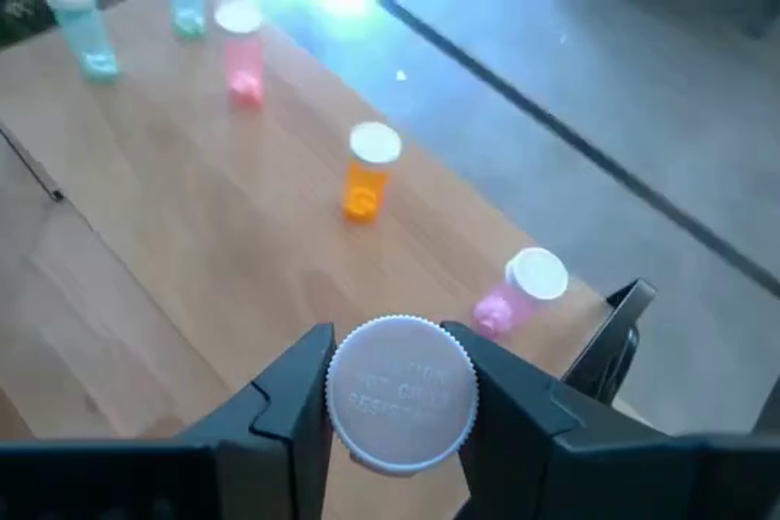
Q: From this vantage point, how far off is the white-capped bottle near 402,393? Answer in a sentence.
A: Its depth is about 0.078 m.
Q: Camera distance of the white cap near 363,390? Answer in a sentence.
A: The depth is 0.079 m.
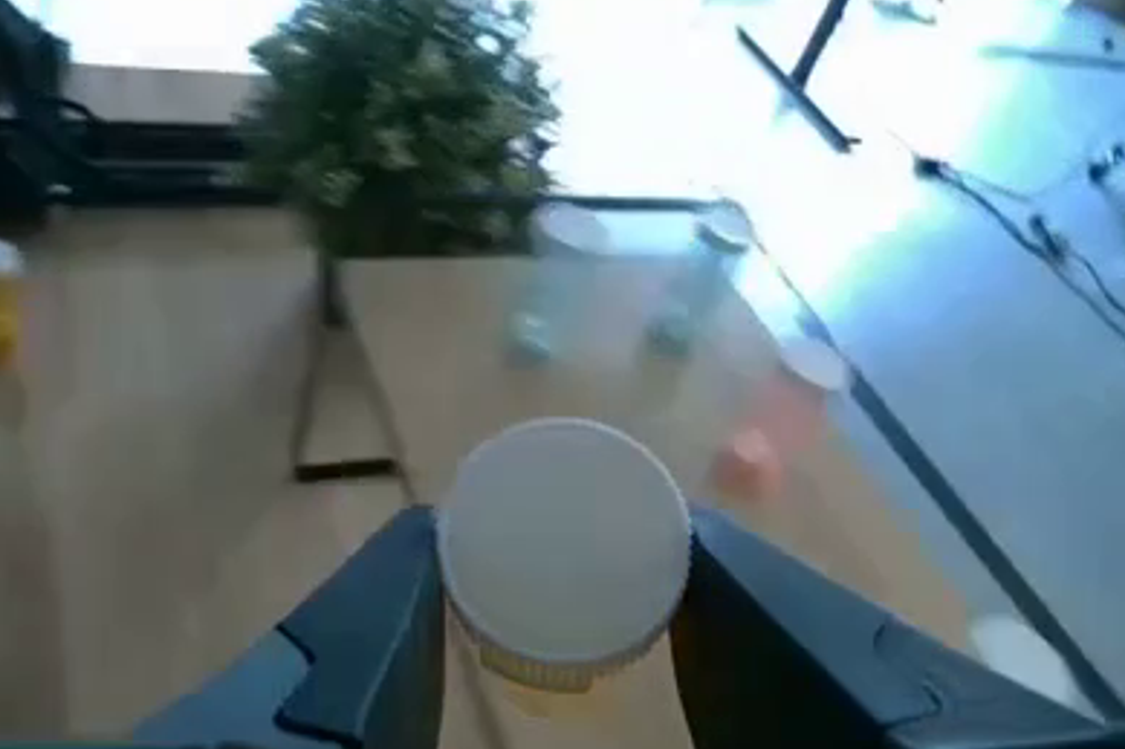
Q: From this vantage point, how far off is the white cap near 565,542? Answer in a sentence.
A: Its depth is about 0.093 m.
